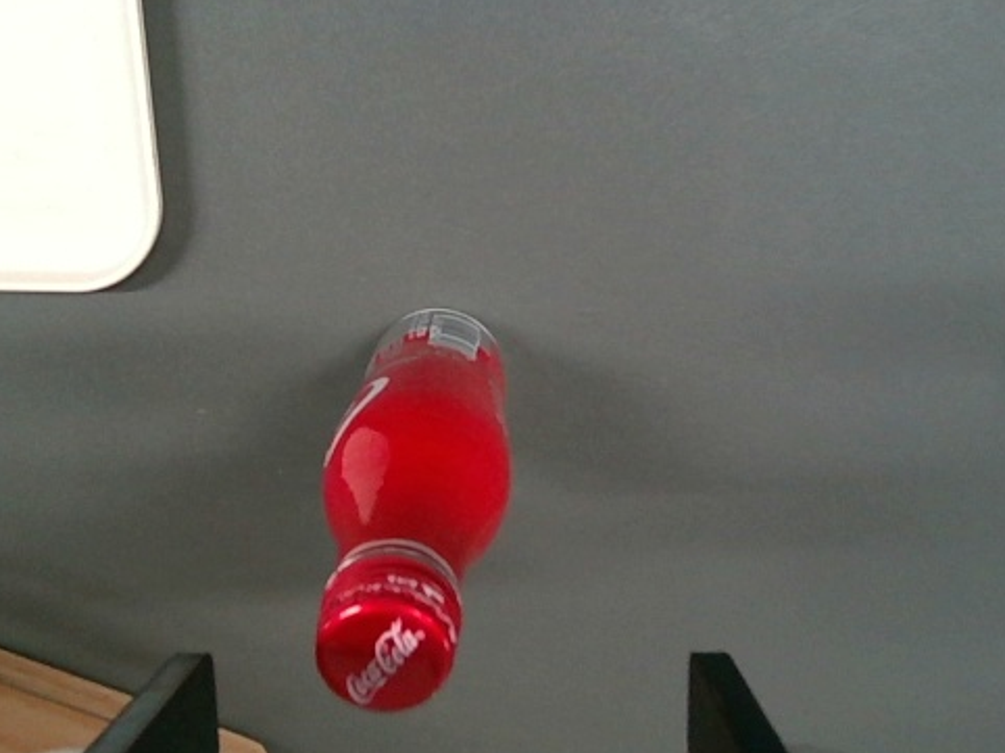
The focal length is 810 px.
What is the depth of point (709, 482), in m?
0.34
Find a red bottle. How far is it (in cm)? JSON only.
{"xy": [415, 480], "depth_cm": 18.9}
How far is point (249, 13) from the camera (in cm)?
27.4
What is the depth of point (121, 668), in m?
0.36
